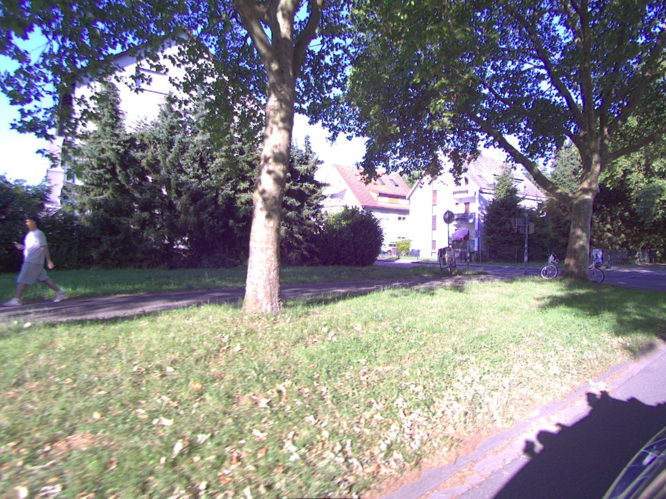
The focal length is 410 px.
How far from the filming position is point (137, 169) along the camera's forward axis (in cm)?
2000

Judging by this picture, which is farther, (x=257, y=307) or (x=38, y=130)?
(x=38, y=130)

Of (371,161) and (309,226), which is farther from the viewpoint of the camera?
(309,226)

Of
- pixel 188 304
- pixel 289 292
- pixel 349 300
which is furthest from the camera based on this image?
pixel 289 292

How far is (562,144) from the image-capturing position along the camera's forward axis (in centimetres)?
2288

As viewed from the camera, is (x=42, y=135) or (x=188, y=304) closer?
(x=188, y=304)

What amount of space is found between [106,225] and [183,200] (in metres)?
3.67

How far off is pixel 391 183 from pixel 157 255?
167 feet

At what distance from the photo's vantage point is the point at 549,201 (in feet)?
150

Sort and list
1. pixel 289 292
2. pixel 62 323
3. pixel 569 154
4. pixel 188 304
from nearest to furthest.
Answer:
pixel 62 323 → pixel 188 304 → pixel 289 292 → pixel 569 154

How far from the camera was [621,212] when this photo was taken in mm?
52156

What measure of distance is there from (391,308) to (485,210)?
119 ft

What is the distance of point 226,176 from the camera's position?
1226 cm

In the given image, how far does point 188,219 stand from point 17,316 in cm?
1446

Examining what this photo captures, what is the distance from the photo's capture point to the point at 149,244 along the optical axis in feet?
64.0

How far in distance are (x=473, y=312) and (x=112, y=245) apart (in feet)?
55.2

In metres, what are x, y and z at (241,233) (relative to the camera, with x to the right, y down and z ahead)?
(-4.89, -0.85, 21.87)

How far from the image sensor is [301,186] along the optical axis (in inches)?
1052

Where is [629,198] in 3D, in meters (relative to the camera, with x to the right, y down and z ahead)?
(33.74, -5.63, 47.90)

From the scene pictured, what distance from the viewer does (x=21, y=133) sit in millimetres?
8086

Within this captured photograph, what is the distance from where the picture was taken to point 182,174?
68.5 feet

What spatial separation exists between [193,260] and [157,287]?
11263 mm

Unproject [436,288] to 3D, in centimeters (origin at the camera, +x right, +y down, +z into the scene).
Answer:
(285, 103, 1145)
